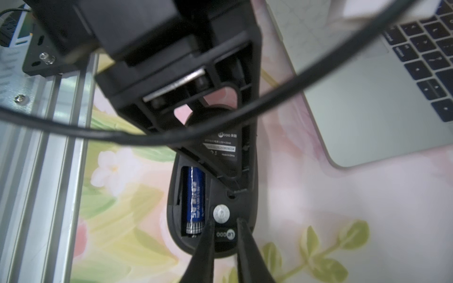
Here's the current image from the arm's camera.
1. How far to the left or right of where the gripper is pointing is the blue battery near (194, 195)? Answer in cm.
2.0 to the left
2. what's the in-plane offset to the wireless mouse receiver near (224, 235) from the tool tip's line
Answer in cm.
0.0 to the left, 0.4 down
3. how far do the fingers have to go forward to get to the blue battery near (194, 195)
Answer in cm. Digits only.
1.5
